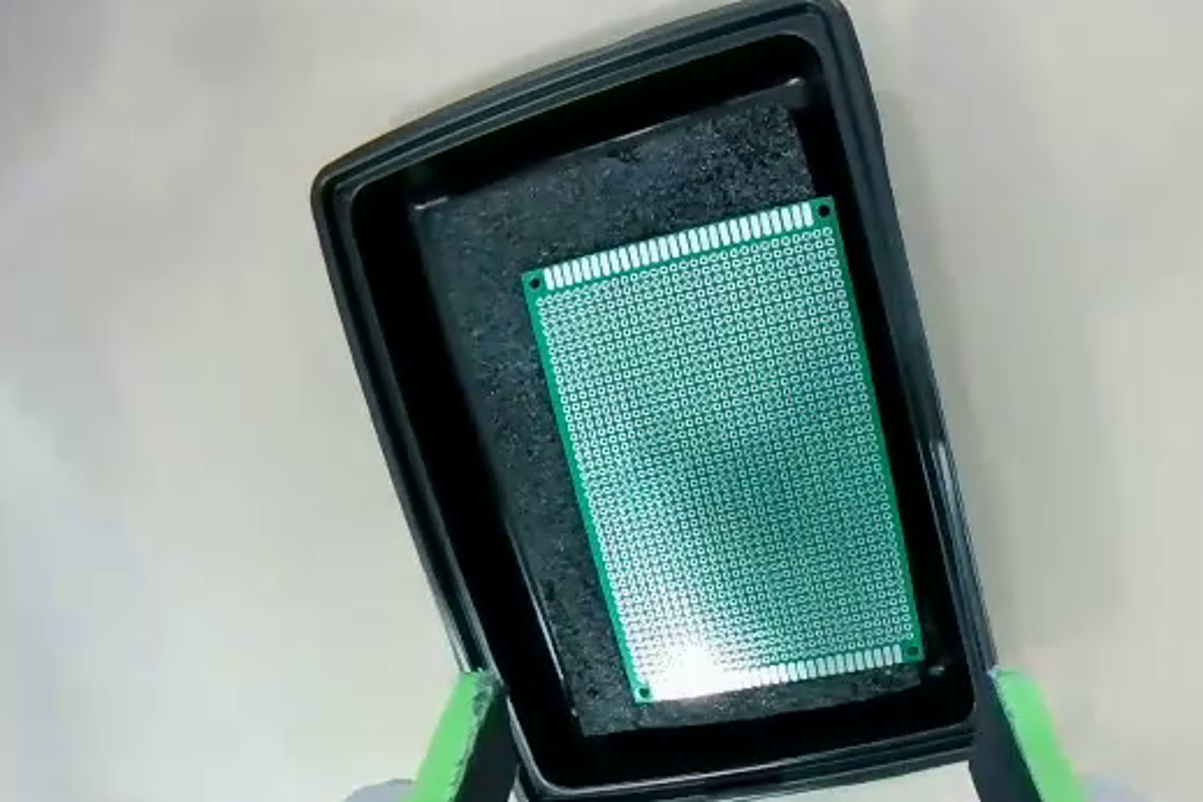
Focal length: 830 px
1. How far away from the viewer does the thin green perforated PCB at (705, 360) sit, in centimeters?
Roughly 20.5 cm from the viewpoint.
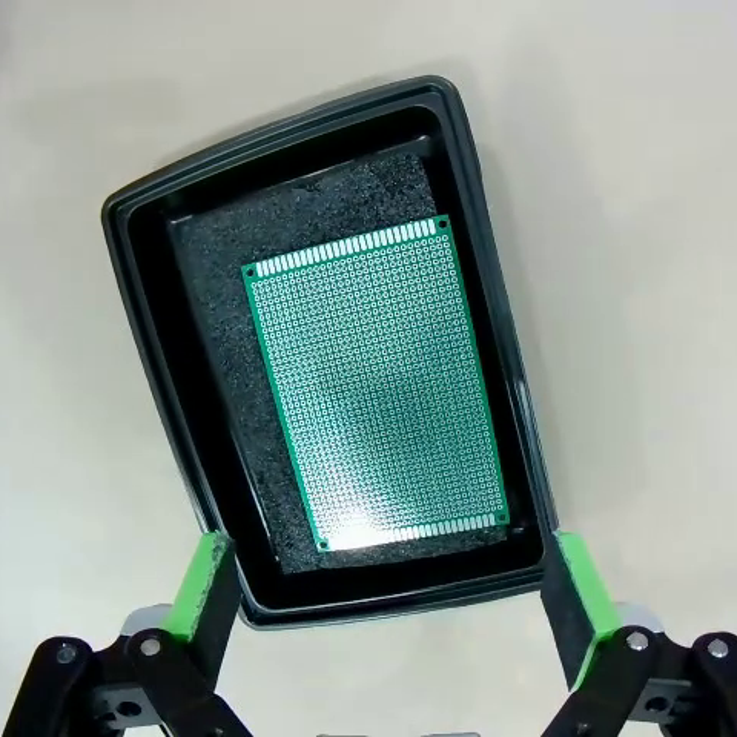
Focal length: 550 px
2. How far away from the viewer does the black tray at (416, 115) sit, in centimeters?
Roughly 17.0 cm from the viewpoint.
